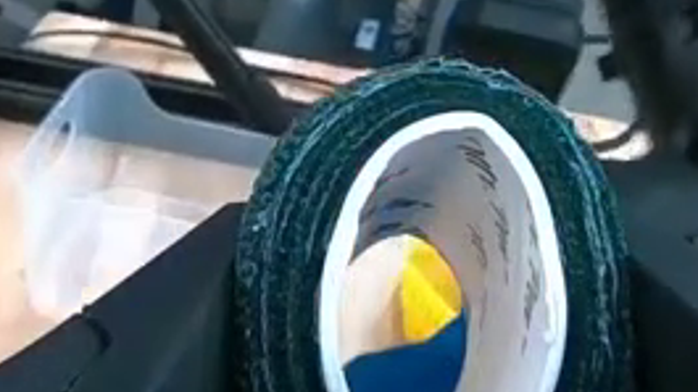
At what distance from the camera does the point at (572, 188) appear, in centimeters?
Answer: Around 8.9 cm.
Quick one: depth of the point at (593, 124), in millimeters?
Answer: Around 757 mm.
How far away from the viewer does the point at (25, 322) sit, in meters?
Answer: Around 0.437 m.
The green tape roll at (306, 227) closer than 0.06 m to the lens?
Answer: No.
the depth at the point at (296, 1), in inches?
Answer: Around 104.3 in.
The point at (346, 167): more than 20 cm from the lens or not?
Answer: No.
